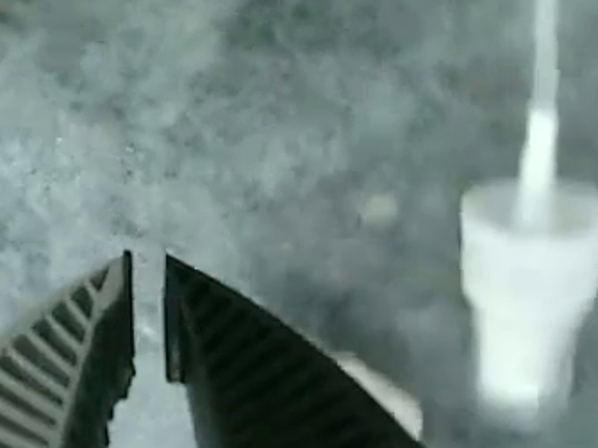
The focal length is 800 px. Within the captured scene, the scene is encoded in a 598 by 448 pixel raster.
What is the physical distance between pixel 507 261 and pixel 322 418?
0.183 feet

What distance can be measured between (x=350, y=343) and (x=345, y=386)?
5.5 centimetres

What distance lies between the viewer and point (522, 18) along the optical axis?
14.2 cm

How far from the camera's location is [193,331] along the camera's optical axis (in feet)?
0.380

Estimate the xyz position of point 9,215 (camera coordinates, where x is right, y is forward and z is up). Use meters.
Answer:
(-0.055, 0.148, 0.002)

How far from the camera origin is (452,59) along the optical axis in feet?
0.472

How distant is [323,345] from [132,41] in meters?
0.069

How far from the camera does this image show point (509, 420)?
0.548ft

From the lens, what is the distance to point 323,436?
9.6cm

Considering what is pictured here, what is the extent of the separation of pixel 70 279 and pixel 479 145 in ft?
0.264

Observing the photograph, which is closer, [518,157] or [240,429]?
[240,429]

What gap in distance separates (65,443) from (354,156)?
7.8cm

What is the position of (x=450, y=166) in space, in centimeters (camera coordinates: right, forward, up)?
(2.7, 15.0, 1.0)

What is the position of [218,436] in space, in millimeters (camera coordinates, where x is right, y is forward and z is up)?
(-10, 97, -25)

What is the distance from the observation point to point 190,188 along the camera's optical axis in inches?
5.84

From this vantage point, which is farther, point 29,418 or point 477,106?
point 477,106

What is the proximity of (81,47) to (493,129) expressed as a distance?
0.247 ft

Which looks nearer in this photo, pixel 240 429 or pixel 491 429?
pixel 240 429

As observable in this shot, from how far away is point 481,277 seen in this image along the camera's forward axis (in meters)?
0.147

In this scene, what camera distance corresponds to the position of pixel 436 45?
143mm

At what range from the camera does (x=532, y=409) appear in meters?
0.166
